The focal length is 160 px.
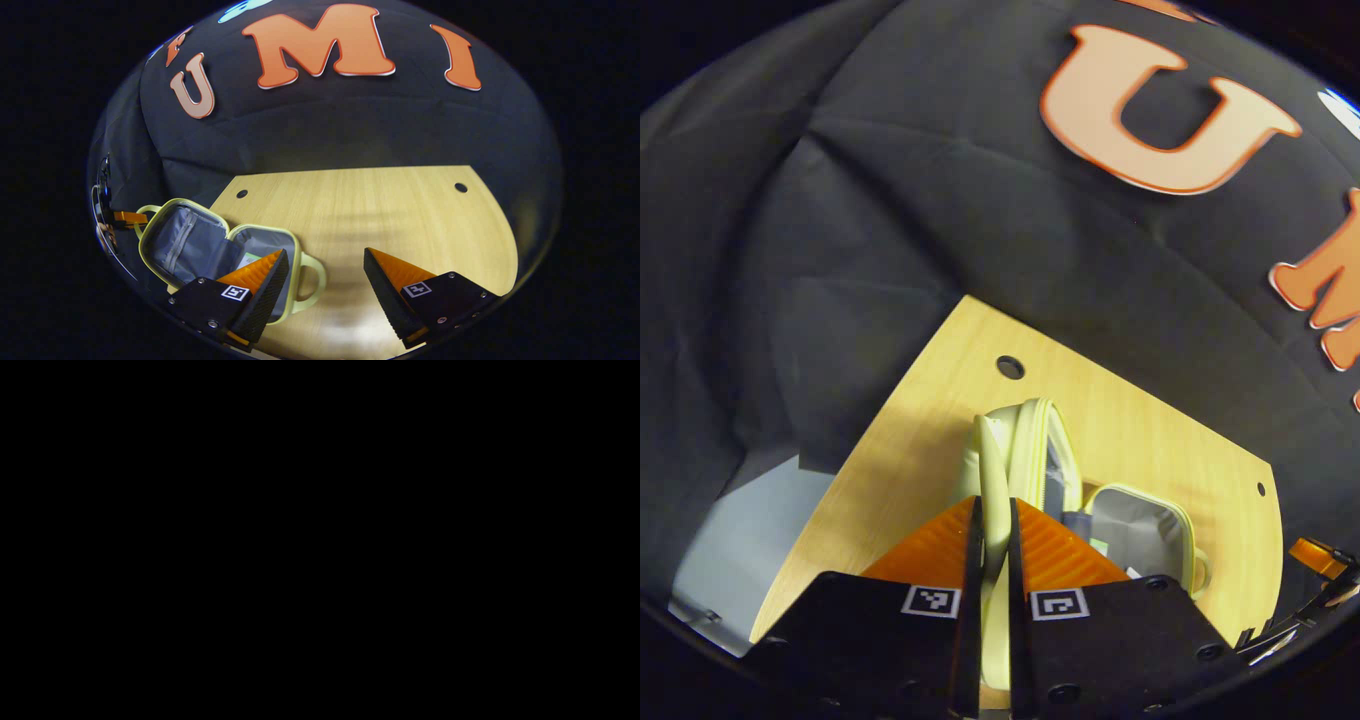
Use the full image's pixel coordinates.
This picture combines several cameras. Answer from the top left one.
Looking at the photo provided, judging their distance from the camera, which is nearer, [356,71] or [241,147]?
[356,71]

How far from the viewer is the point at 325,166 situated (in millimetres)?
609

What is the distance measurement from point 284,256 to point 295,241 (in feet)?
0.61

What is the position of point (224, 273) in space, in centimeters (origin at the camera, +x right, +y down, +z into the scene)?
(-24.0, 24.8, 28.9)

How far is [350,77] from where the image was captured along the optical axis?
319mm

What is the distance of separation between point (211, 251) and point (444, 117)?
83.8 cm

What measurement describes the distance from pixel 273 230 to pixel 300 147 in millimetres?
332

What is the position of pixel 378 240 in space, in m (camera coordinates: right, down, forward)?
(0.140, 0.151, 0.351)

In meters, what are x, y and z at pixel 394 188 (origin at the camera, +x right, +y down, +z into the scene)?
(0.238, 0.014, 0.481)

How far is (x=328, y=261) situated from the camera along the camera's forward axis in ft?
1.08

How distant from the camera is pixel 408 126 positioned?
418 millimetres

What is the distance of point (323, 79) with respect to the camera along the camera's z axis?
13.05 inches

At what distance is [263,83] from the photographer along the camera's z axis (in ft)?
1.12

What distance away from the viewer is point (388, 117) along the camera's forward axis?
406 millimetres

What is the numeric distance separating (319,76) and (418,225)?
0.51 meters

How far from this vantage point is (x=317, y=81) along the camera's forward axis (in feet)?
1.11

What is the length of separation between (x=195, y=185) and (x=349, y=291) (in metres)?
0.86

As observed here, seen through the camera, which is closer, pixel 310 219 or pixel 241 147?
pixel 310 219

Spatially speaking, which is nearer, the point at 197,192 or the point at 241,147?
the point at 241,147

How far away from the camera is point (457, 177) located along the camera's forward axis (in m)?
0.45

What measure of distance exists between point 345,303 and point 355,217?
0.828 ft

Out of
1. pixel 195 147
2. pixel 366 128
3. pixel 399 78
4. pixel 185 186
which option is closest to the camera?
pixel 399 78

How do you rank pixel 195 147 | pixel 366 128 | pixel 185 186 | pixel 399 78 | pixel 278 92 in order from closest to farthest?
pixel 399 78 → pixel 278 92 → pixel 366 128 → pixel 195 147 → pixel 185 186
